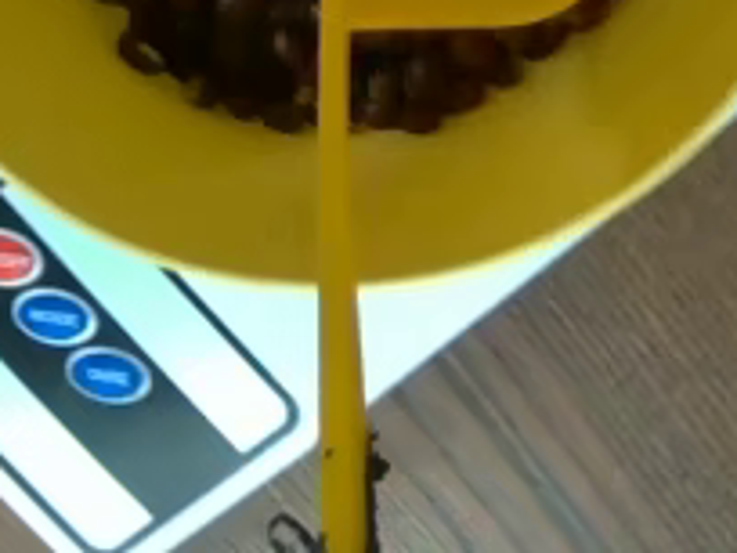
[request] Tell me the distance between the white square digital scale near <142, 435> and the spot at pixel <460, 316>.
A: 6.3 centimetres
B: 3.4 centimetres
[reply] A
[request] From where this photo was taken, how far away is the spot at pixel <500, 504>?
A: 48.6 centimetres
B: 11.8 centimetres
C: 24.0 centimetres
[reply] C
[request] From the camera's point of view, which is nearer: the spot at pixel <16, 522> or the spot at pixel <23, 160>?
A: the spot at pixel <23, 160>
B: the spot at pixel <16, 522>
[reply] A
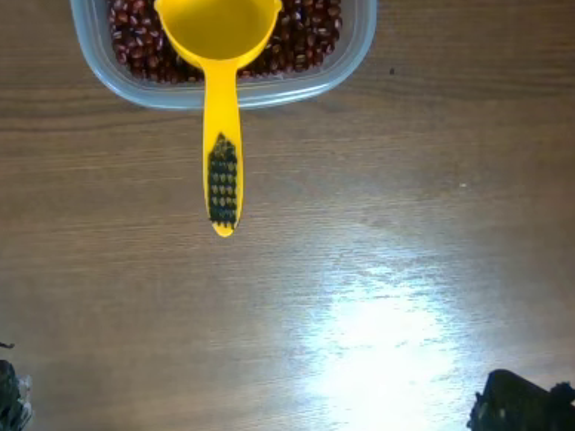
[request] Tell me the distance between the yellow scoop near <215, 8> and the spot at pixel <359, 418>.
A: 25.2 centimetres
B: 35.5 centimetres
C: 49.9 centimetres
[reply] B
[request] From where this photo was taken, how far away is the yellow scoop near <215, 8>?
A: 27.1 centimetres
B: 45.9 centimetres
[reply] A
